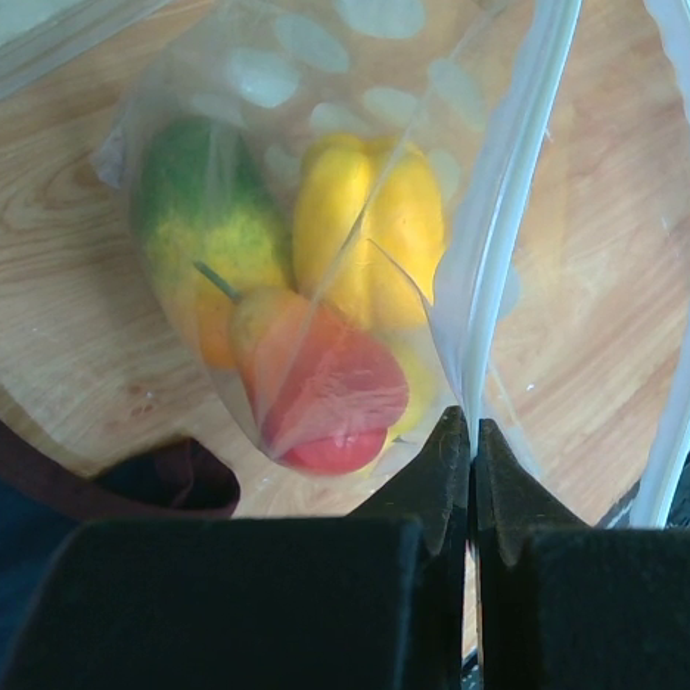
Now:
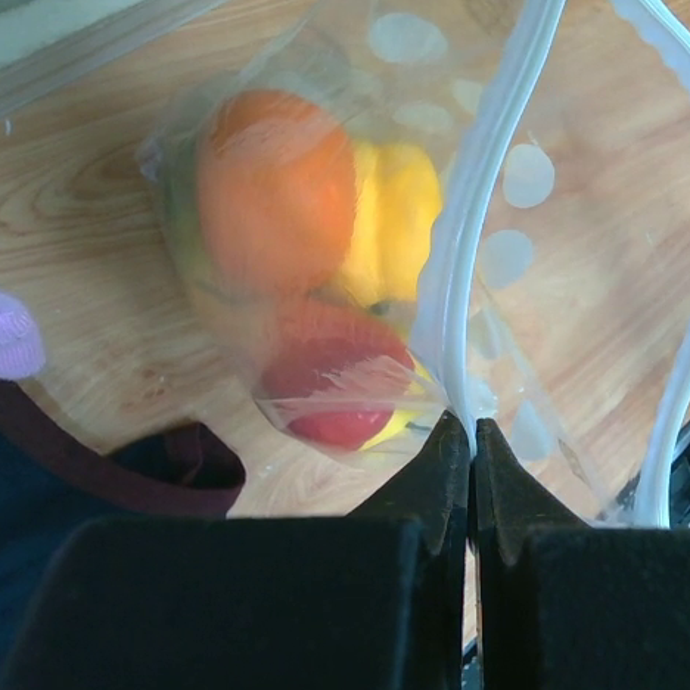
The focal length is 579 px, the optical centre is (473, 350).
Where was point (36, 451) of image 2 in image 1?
[16, 480]
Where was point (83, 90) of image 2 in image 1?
[46, 91]
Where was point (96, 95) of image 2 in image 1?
[61, 95]
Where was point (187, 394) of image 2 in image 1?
[177, 409]
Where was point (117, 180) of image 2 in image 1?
[90, 187]
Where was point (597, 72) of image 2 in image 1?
[608, 44]
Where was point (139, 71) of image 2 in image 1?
[107, 67]
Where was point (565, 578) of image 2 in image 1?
on the gripper
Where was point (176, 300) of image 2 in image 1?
[159, 311]
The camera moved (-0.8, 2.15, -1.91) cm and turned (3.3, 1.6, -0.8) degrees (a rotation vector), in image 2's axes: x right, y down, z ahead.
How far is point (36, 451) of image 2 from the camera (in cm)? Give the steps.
Match in image 1: (16, 480)
Lens distortion: too large to triangulate
Estimated depth ≈ 25.6 cm
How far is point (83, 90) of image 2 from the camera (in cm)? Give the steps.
Match in image 1: (46, 91)
Lens distortion: too large to triangulate
Estimated depth ≈ 28.0 cm
